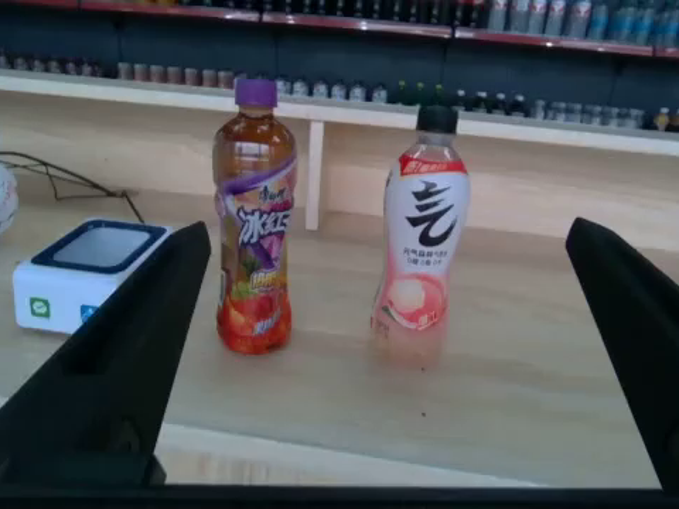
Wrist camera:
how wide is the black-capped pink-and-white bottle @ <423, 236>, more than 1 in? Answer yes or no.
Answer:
yes
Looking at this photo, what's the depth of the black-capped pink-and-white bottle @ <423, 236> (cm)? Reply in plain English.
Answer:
In this image, the depth of the black-capped pink-and-white bottle @ <423, 236> is roughly 34.6 cm.
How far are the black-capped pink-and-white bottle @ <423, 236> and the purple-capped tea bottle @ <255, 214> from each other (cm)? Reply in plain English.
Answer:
As the crow flies, the black-capped pink-and-white bottle @ <423, 236> to the purple-capped tea bottle @ <255, 214> is 12.5 cm.
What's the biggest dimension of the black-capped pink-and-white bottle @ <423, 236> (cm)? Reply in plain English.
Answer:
In real life, the black-capped pink-and-white bottle @ <423, 236> is about 20.4 cm long.
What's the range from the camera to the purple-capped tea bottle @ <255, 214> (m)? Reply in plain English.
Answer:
The z-distance from the camera to the purple-capped tea bottle @ <255, 214> is 0.334 m.
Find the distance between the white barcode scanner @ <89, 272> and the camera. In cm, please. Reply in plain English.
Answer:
The depth of the white barcode scanner @ <89, 272> is 37.8 cm.
